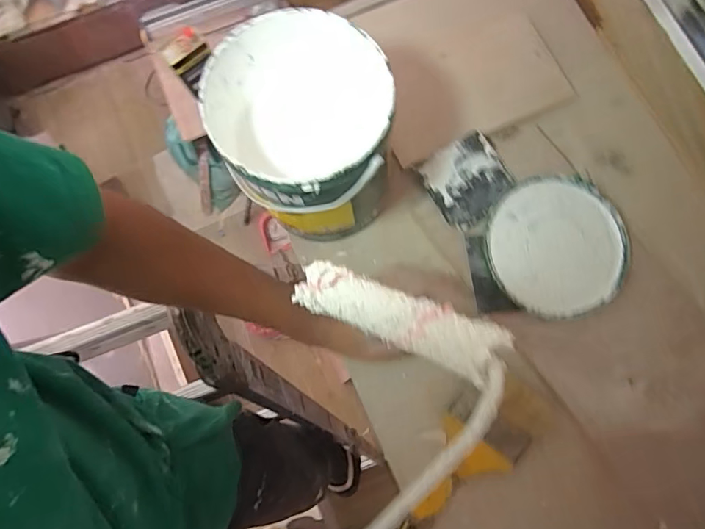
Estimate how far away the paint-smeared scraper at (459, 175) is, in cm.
59.1
